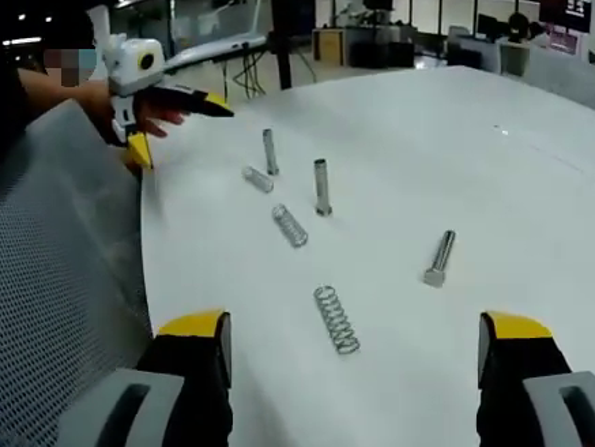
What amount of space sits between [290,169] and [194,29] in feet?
17.369

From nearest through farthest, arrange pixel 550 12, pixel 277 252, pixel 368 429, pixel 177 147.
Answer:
pixel 368 429
pixel 277 252
pixel 177 147
pixel 550 12

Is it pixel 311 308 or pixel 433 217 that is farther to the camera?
pixel 433 217

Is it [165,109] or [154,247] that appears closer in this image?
[154,247]

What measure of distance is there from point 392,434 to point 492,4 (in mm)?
5855

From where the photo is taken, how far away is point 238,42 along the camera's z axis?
0.546 m

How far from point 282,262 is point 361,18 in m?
5.701

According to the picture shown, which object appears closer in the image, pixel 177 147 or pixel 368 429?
pixel 368 429

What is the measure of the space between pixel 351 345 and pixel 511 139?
452 millimetres

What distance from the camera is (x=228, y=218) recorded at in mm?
309

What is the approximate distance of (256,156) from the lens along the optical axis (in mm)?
424

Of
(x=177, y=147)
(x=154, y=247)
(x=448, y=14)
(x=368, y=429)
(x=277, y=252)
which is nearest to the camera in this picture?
(x=368, y=429)

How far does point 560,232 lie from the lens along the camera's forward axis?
0.692 feet

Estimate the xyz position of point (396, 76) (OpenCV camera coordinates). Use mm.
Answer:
(303, -459, 783)

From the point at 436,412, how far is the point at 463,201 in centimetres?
22.9

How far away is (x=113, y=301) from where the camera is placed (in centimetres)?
24.7

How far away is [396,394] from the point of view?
0.147 metres

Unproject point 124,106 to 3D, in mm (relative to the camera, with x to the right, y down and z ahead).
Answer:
(-225, -136, 296)

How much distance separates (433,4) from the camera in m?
3.831

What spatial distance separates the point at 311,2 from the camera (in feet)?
14.547

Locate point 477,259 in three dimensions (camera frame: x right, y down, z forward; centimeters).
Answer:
(15.3, 3.5, 21.4)

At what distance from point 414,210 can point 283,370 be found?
20.1cm

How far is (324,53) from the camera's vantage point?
480.1 cm
